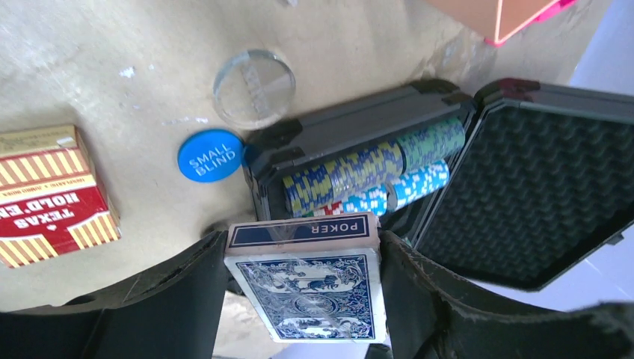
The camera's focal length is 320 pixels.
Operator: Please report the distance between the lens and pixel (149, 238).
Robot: Roughly 28.0 centimeters.
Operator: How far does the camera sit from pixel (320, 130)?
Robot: It's roughly 24.5 centimeters from the lens.
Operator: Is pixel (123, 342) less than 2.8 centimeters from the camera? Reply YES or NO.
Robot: NO
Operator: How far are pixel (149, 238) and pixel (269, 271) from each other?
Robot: Looks like 19.4 centimeters.
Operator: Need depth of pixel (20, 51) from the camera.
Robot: 15.1 centimeters.
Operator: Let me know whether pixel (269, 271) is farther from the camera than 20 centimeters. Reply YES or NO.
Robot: NO
